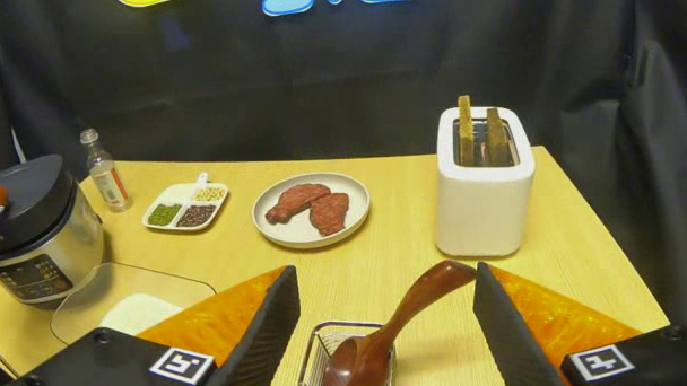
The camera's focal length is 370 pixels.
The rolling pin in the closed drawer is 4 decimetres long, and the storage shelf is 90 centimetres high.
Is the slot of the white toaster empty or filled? Filled with bread slices
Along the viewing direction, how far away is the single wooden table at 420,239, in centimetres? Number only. 51.7
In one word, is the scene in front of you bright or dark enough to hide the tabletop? Bright
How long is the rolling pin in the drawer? 4 decimetres
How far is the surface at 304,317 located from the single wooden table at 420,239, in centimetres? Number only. 20.9
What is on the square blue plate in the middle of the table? The plate is round and white, not square and blue, and it holds two pieces of meat.
